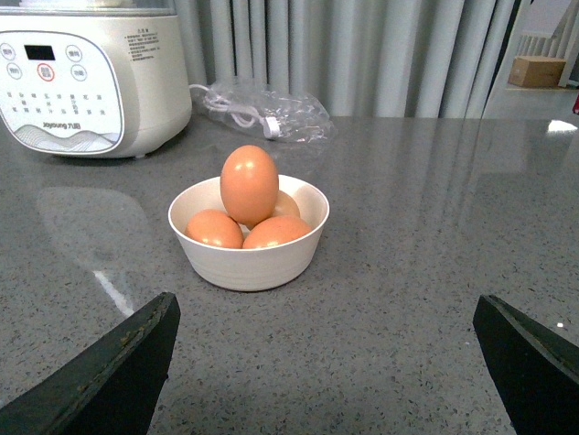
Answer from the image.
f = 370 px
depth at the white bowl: 22.7 cm
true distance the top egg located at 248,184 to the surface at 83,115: 27.0 cm
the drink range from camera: not visible
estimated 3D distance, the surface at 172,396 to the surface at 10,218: 27.5 cm
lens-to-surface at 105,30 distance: 37.7 cm
